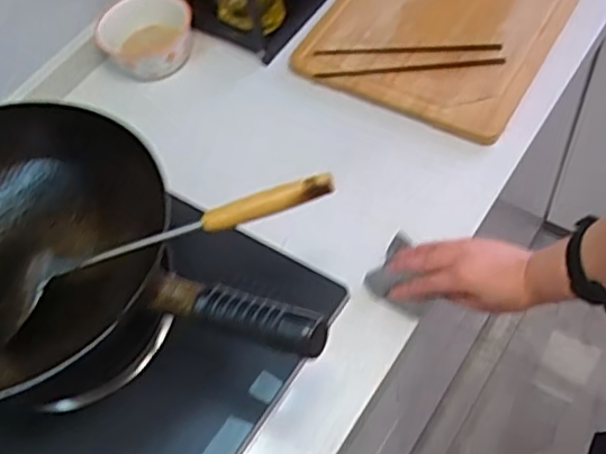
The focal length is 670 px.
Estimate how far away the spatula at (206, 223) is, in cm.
58.6
